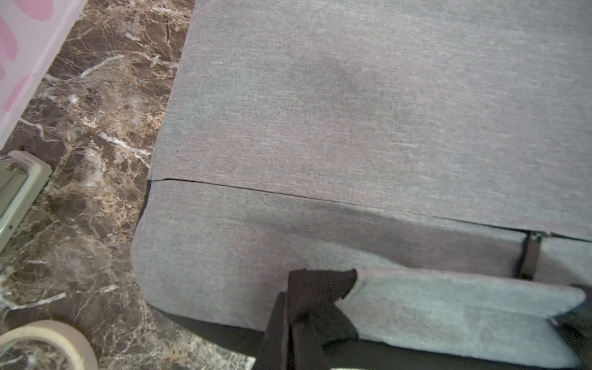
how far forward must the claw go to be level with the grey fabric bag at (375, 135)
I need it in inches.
Moving straight along its axis, the tool tip reaches the level of the grey fabric bag at (375, 135) after 2.3 inches.
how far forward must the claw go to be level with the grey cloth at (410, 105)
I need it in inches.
Moving straight along its axis, the tool tip reaches the level of the grey cloth at (410, 105) after 2.7 inches.
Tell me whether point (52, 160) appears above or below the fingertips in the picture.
Point (52, 160) appears above the fingertips in the picture.
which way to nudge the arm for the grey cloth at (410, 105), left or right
To bring the tool in line with the grey cloth at (410, 105), nudge it right.
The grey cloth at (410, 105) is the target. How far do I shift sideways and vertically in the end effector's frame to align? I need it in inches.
The sideways and vertical offset from the gripper's axis to the grey cloth at (410, 105) is 2.8 inches to the right and 2.8 inches up.
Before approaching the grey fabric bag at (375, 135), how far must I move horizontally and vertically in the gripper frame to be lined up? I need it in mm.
Aligning the claw with the grey fabric bag at (375, 135) in the gripper's frame takes 50 millimeters to the right and 57 millimeters up.
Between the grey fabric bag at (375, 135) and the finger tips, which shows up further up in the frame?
In the frame, the grey fabric bag at (375, 135) appears further up.
